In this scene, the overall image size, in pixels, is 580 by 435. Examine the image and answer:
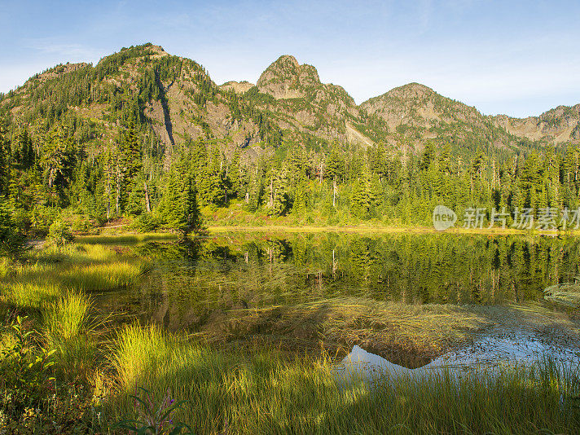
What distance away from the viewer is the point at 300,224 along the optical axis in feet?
218

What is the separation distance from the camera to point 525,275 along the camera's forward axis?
19817 millimetres

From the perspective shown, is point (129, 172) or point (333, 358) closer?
point (333, 358)

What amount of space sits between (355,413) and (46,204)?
2977 inches

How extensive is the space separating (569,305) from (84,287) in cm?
1998

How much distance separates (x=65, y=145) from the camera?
253 ft

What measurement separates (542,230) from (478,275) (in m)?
54.0

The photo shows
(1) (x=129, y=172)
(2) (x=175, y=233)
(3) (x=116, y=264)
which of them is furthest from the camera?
(1) (x=129, y=172)

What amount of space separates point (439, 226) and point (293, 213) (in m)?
30.3

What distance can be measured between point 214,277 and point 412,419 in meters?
15.2

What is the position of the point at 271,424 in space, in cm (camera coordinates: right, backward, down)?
(-24, -417, 272)

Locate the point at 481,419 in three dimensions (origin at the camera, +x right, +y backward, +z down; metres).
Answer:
(2.54, -4.25, 2.68)

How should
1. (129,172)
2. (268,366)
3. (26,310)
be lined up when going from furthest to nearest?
(129,172), (26,310), (268,366)

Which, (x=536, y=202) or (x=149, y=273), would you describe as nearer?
(x=149, y=273)

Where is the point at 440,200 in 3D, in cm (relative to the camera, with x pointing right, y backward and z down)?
(3323, -7070, -366)

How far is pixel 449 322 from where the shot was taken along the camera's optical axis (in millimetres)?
10109

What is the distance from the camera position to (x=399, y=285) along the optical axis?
54.6ft

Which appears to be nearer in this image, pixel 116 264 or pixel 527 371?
pixel 527 371

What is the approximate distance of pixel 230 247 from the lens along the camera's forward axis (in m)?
35.4

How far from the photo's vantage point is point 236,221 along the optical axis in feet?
222

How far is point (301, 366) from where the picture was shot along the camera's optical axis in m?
6.49

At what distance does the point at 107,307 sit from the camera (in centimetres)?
1160

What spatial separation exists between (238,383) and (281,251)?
26.2 m
